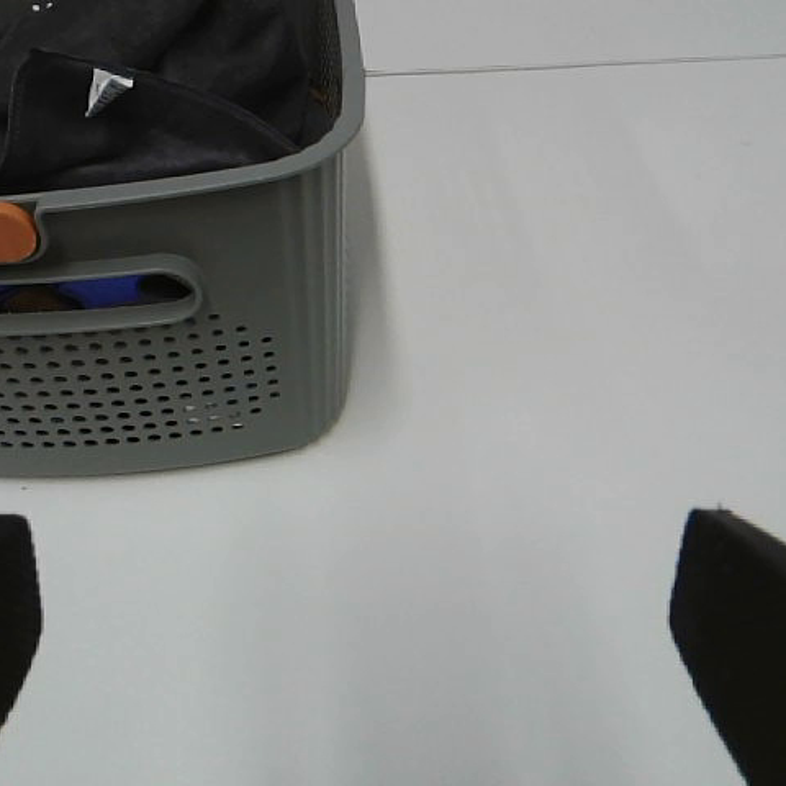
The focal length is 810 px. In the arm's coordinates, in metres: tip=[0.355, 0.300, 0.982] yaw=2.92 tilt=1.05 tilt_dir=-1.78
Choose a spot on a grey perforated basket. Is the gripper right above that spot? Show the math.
Grey perforated basket: at (117, 385)
Spot straight below the gripper: below the image
Offset right in the image ≈ -0.107 m
Offset up in the image ≈ 0.169 m
Image right, in the arm's axes = (cos(yaw), sin(yaw)) = (cos(2.92), sin(2.92)) = (-0.976, 0.220)
Image up, in the arm's axes = (-sin(yaw), cos(yaw)) = (-0.220, -0.976)
Move = offset right × image right + offset up × image up = -0.107 × (-0.976, 0.220) + 0.169 × (-0.220, -0.976) = (0.067, -0.188) m
Target = tip + move = (0.355, 0.300) + (0.067, -0.188) = (0.422, 0.112) m
Length of the move = √(0.067² + (-0.188)²) = 0.200 m
Lined up (within 0.02 m)? 0.200 ≥ 0.02, so no
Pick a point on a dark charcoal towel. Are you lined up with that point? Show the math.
Dark charcoal towel: at (149, 90)
Spot straight below the gripper: below the image
Offset right in the image ≈ -0.118 m
Offset up in the image ≈ 0.364 m
Image right, in the arm's axes = (cos(yaw), sin(yaw)) = (cos(2.92), sin(2.92)) = (-0.976, 0.220)
Image up, in the arm's axes = (-sin(yaw), cos(yaw)) = (-0.220, -0.976)
Move = offset right × image right + offset up × image up = -0.118 × (-0.976, 0.220) + 0.364 × (-0.220, -0.976) = (0.035, -0.381) m
Target = tip + move = (0.355, 0.300) + (0.035, -0.381) = (0.390, -0.081) m
Length of the move = √(0.035² + (-0.381)²) = 0.383 m
Lined up (within 0.02 m)? 0.383 ≥ 0.02, so no
